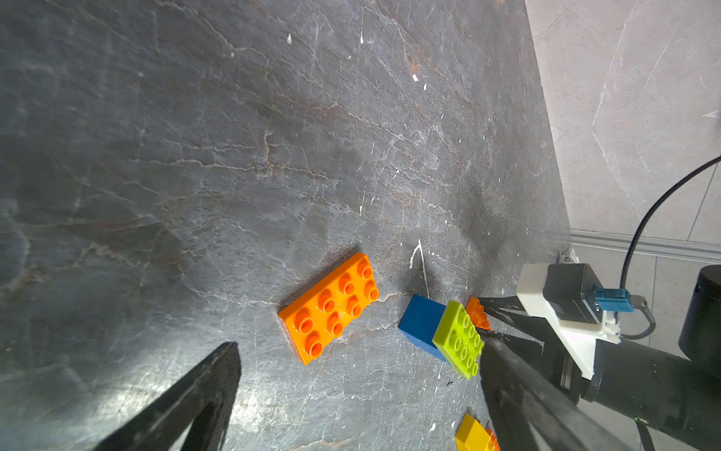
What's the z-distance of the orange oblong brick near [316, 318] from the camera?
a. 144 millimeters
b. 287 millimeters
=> a
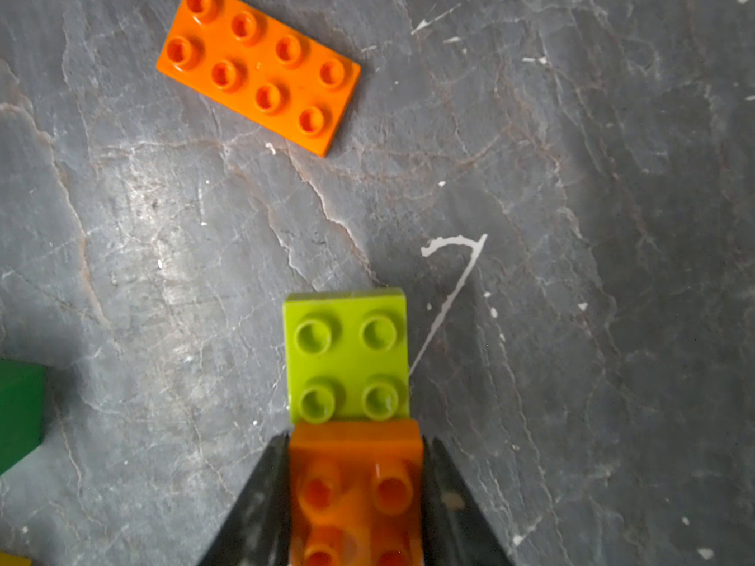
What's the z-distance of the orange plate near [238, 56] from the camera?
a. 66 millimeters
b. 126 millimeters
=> b
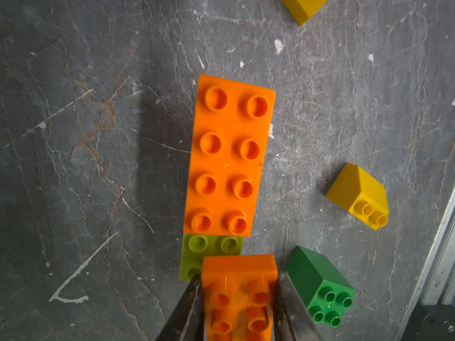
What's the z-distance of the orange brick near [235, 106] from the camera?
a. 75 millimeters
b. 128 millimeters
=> a
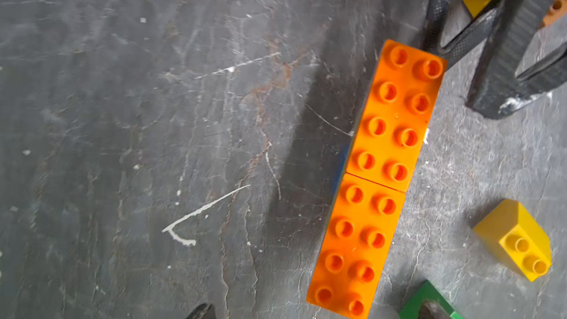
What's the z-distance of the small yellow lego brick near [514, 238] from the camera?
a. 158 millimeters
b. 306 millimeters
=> a
